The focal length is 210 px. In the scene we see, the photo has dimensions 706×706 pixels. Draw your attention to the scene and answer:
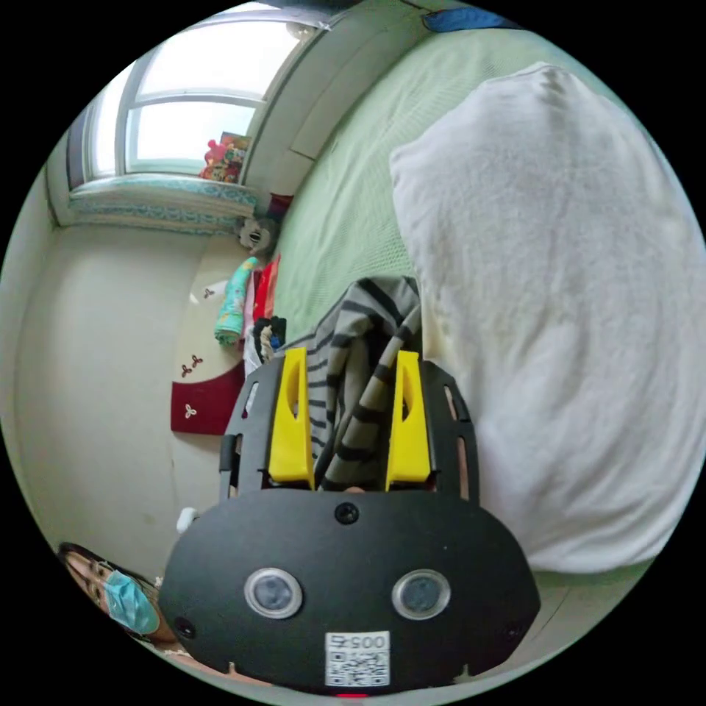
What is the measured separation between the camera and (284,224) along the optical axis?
124.5 centimetres

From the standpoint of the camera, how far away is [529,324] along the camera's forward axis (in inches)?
3.66

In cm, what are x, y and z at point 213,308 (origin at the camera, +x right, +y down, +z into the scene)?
(-102.1, -34.9, 125.4)

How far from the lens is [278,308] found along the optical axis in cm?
96.7

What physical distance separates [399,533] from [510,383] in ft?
0.363

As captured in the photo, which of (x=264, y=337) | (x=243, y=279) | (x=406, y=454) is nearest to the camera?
(x=406, y=454)

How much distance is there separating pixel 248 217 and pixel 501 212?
1729 millimetres

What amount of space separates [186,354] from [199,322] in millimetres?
246

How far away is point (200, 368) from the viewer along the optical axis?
1125mm

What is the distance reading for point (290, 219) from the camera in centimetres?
112.8

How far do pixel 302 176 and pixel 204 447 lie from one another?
1900 mm

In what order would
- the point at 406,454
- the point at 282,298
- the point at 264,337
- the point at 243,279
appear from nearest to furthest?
the point at 406,454
the point at 264,337
the point at 282,298
the point at 243,279

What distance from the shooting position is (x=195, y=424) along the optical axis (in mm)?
1027

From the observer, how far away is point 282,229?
1.279 metres

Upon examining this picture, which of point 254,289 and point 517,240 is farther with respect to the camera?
point 254,289

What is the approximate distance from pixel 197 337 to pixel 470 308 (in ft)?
5.122

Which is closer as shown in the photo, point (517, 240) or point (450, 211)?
point (517, 240)

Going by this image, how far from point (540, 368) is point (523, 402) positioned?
2.3 centimetres

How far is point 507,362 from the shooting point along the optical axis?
0.107 meters

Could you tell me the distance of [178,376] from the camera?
41.47 inches

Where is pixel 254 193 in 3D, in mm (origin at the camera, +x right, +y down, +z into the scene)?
(-733, -1180, 1104)

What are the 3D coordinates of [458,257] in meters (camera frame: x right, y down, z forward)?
(0.071, -0.068, 0.121)

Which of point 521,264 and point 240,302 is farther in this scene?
point 240,302
